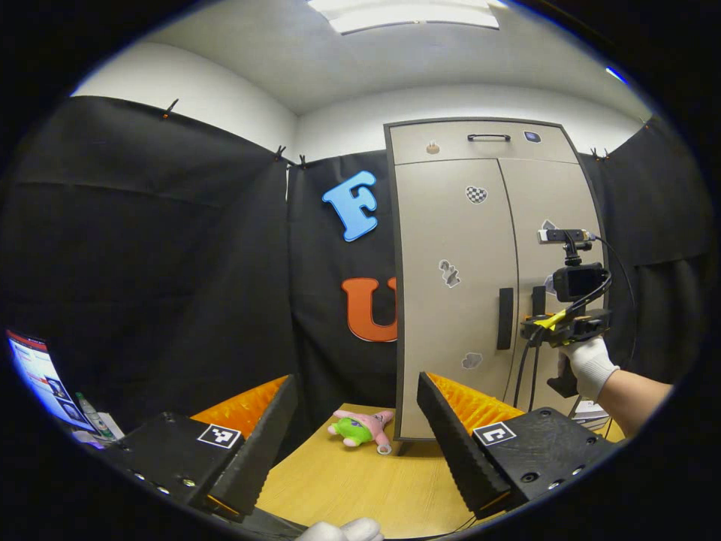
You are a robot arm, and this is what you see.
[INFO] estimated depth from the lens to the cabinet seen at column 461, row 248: 46.8 centimetres
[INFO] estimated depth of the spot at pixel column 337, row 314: 100.3 centimetres
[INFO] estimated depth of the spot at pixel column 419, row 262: 49.2 centimetres
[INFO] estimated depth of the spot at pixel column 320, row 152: 140.4 centimetres
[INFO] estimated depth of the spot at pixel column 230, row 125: 100.7 centimetres
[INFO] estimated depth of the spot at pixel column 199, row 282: 63.8 centimetres
